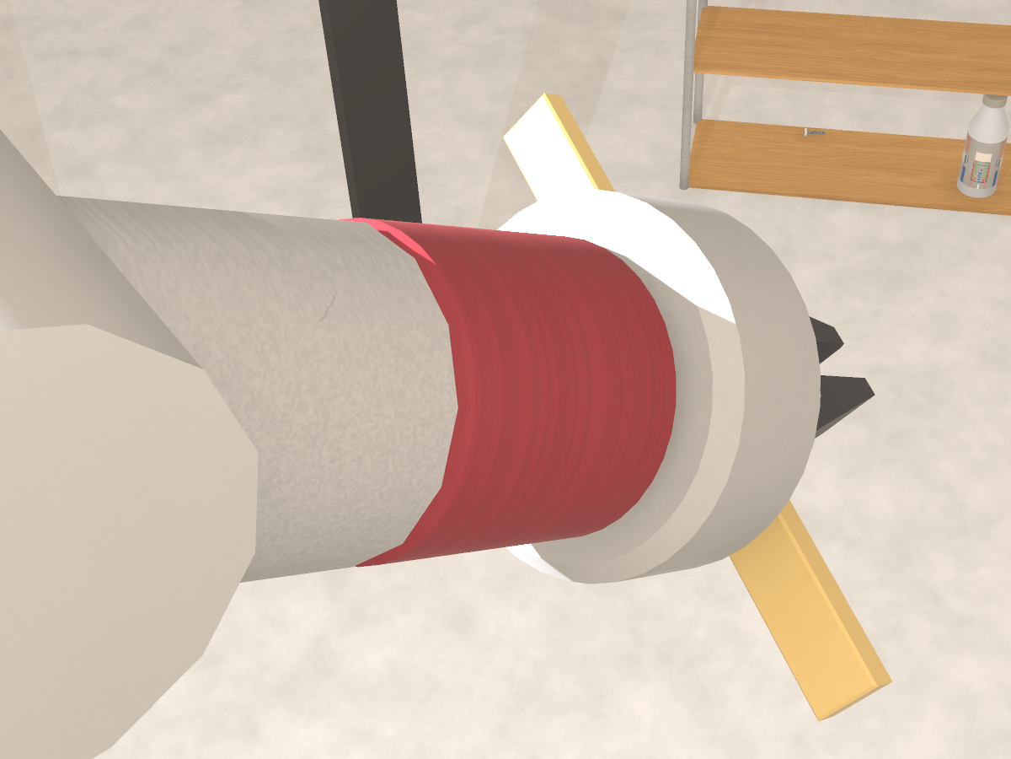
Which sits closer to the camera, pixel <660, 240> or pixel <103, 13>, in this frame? pixel <660, 240>
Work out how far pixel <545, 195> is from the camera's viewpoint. 29 cm
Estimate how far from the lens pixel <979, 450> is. 172 cm
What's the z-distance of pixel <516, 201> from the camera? 209 cm
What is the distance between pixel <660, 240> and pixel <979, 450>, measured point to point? 157 cm
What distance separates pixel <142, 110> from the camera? 229 cm
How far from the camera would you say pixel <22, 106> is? 232 cm
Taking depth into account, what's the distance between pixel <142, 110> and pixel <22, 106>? 19 cm
